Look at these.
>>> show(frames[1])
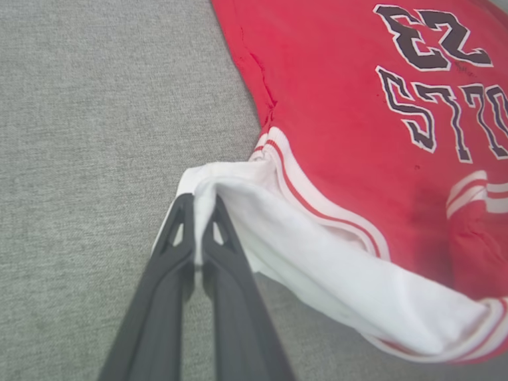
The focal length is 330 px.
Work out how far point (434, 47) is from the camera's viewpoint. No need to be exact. 28 cm.
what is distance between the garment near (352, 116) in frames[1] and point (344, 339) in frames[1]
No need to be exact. 13 cm.
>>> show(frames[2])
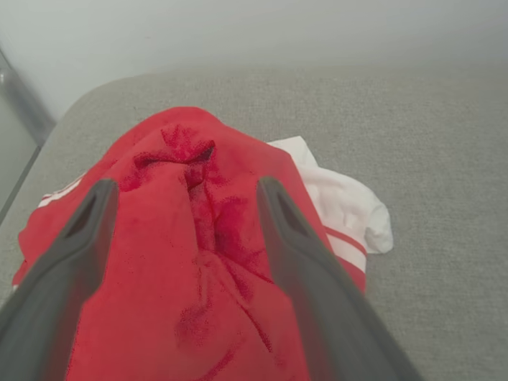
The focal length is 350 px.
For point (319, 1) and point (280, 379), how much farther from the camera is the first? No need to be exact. 33 cm.
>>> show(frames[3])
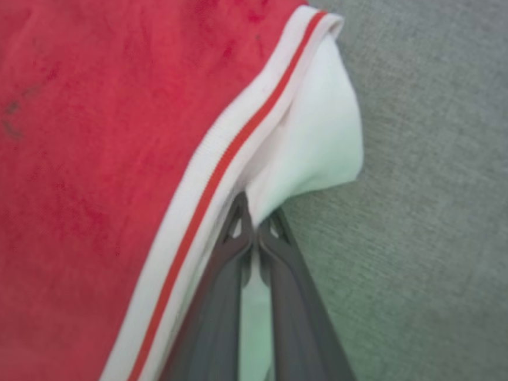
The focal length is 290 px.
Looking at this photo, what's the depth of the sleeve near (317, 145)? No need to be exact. 9 cm.
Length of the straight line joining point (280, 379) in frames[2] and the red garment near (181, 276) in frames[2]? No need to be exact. 6 cm.
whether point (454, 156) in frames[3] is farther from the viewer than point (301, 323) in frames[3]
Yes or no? Yes.
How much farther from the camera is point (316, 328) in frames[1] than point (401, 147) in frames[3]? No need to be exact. 6 cm.
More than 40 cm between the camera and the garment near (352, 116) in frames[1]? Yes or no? No.
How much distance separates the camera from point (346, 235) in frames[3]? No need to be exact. 10 cm.
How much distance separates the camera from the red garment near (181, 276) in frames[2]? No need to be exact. 13 cm.
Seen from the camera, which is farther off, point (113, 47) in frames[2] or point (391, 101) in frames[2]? Point (113, 47) in frames[2].
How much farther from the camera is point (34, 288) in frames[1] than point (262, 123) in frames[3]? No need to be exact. 3 cm.
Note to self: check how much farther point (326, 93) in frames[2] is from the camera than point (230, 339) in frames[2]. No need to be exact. 19 cm.
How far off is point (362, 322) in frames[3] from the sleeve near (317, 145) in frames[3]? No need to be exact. 7 cm.
